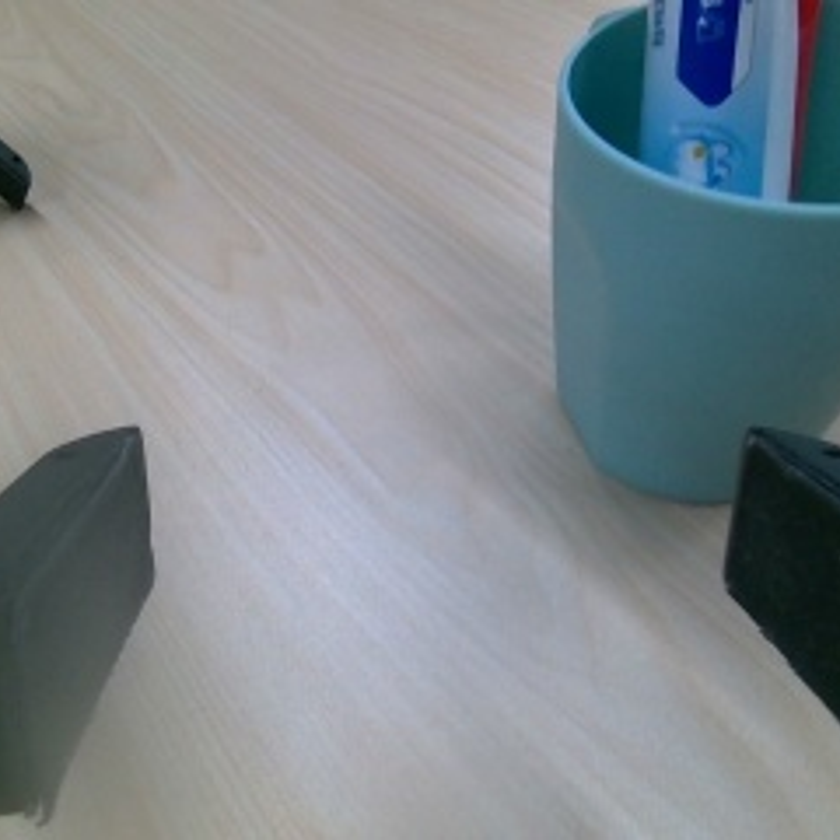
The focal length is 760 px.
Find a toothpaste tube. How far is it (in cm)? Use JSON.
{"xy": [726, 68], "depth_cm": 14.9}
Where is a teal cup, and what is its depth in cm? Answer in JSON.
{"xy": [736, 302], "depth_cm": 14.2}
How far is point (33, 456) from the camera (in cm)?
24.1
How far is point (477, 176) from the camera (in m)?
0.313
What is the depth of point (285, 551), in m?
0.210
